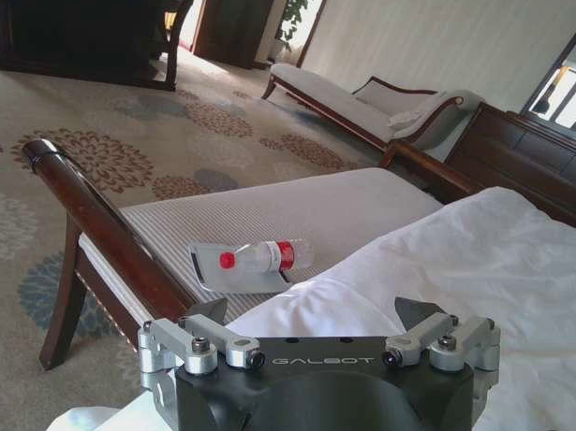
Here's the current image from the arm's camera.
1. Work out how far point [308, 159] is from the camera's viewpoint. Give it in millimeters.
The depth is 2846 millimeters.
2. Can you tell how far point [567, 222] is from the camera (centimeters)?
Point [567, 222] sits about 265.3 centimeters away.
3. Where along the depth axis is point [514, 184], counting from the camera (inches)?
It's 110.8 inches away.
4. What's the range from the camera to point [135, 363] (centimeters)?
Looks like 98.2 centimeters.
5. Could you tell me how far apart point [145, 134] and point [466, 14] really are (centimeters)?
Approximately 294.2 centimeters.
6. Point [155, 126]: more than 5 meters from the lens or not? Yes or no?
no
